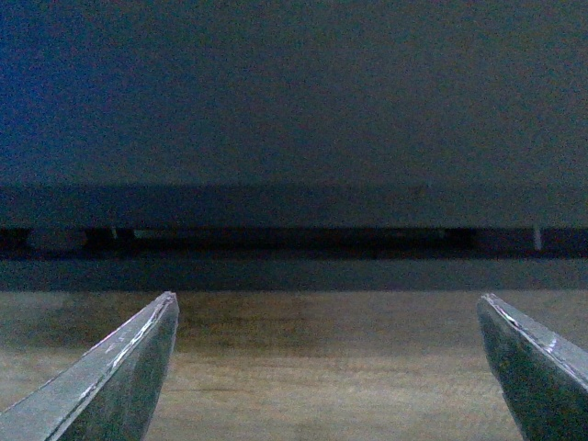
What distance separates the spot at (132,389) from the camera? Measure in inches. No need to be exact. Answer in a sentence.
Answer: The spot at (132,389) lies at roughly 3 in from the camera.
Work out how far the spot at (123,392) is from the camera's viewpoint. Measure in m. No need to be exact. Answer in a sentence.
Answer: The z-distance from the camera to the spot at (123,392) is 0.07 m.
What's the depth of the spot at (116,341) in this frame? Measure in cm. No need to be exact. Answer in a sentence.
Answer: Relative to the camera, the spot at (116,341) sits at a depth of 8 cm.
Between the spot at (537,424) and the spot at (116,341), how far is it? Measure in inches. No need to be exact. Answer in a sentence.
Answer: Measured point to point, the spot at (116,341) and the spot at (537,424) are 4 in apart.
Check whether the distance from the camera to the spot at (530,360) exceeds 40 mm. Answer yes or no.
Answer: yes
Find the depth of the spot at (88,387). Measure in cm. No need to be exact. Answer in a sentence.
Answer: From where the picture was taken, the spot at (88,387) is about 7 cm away.
